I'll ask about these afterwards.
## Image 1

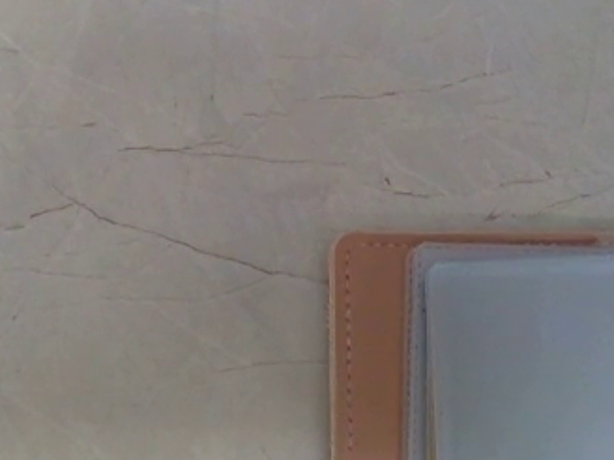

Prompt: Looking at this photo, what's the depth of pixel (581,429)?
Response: 16.5cm

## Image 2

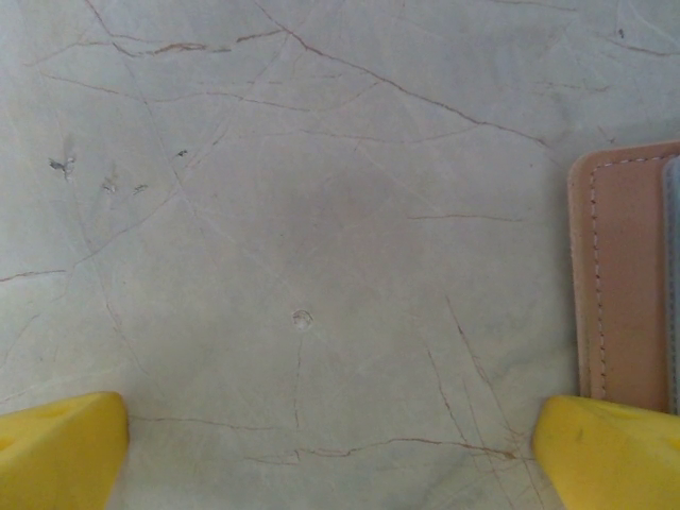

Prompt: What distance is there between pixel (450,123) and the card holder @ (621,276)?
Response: 4.7cm

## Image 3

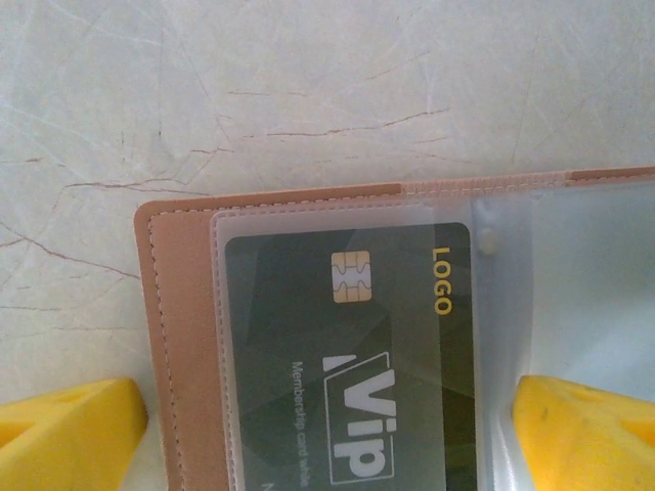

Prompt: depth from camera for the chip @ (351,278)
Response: 9.0cm

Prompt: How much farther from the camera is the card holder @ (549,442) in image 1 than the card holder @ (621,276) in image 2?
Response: 7.9cm

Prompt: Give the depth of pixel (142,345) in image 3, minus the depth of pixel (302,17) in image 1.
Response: -7.4cm

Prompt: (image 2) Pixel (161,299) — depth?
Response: 9.2cm

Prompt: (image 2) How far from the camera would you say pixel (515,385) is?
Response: 9.0cm

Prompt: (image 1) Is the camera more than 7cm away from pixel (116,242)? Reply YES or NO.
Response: YES

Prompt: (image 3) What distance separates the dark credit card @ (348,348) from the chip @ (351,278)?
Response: 1.6cm

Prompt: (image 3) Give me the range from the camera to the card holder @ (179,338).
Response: 9.3cm

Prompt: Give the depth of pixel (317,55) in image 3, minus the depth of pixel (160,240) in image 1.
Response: -6.4cm

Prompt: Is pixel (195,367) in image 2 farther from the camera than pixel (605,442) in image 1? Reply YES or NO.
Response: NO

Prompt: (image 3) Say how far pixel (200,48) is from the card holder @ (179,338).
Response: 6.6cm

